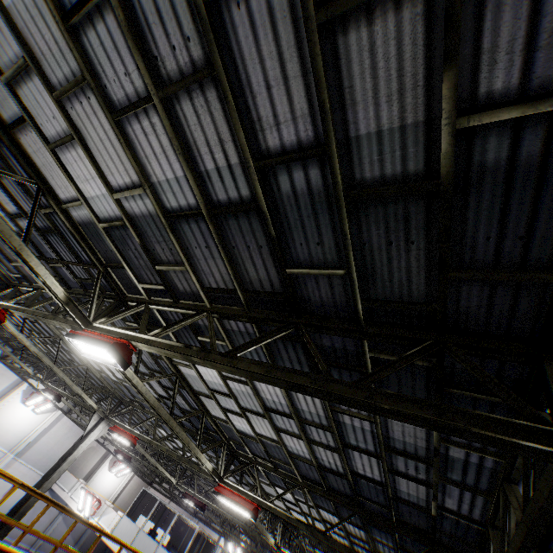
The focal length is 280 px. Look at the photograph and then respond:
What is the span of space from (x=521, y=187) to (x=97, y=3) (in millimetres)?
4414

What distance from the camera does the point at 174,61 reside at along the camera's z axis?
2873 millimetres

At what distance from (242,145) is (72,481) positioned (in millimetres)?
32497

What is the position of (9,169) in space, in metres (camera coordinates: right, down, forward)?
(-5.41, -2.16, 5.59)

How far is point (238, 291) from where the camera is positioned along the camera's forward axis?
457 centimetres

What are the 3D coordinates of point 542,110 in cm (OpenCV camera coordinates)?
(180, -113, 187)

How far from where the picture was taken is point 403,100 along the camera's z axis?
2.23 metres

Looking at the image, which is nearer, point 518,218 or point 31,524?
point 518,218

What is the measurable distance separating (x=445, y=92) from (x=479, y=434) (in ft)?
9.16

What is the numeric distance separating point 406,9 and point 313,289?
2.87m

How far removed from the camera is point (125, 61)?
3.12 metres

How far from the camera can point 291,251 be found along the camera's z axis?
366cm

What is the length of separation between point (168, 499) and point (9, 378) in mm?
21443

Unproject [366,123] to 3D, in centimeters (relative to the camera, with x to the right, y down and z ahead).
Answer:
(79, -135, 243)

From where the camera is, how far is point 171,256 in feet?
16.3

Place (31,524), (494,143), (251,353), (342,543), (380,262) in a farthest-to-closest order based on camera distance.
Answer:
(342,543), (31,524), (251,353), (380,262), (494,143)

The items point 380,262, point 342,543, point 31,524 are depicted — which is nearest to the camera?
point 380,262

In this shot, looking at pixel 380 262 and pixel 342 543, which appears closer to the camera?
pixel 380 262

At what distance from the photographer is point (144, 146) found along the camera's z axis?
373cm

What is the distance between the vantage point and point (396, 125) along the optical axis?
92.4 inches

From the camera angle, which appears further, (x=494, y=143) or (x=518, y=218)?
(x=518, y=218)

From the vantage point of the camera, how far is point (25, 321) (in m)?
11.1

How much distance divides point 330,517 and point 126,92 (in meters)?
13.8
